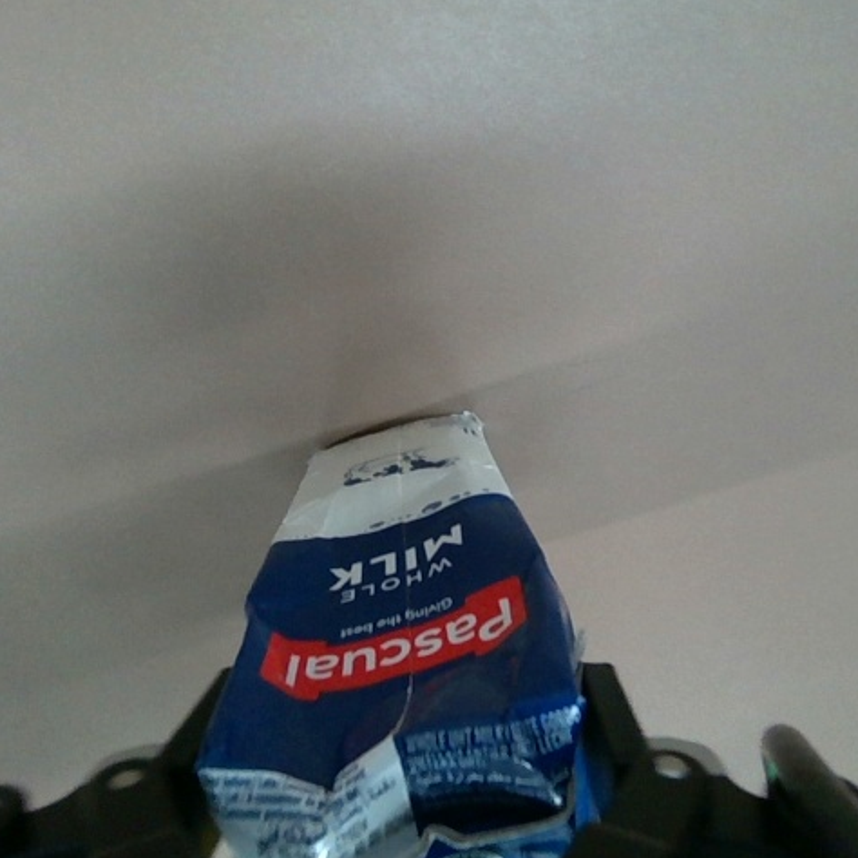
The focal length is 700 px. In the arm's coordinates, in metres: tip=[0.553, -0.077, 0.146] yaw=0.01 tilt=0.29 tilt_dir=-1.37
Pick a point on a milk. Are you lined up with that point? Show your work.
Milk: at (402, 663)
Where the gripper would land: (415, 441)
Offset right in the image ≈ -0.002 m
Offset up in the image ≈ 0.029 m (as if seen from straight overhead; perspective puts the point's pixel below the landing spot)
Image right, in the arm's axes = (cos(yaw), sin(yaw)) = (cos(0.01), sin(0.01)) = (1.000, 0.010)
Image up, in the arm's axes = (-sin(yaw), cos(yaw)) = (-0.010, 1.000)
Move = offset right · image right + offset up · image up = -0.002 · (1.000, 0.010) + 0.029 · (-0.010, 1.000) = (-0.002, 0.029) m
New position = tip + move = (0.553, -0.077) + (-0.002, 0.029) = (0.551, -0.048) m
Distance to move = √((-0.002)² + 0.029²) = 0.029 m
Lined up (within 0.02 m)? 0.029 ≥ 0.02, so no
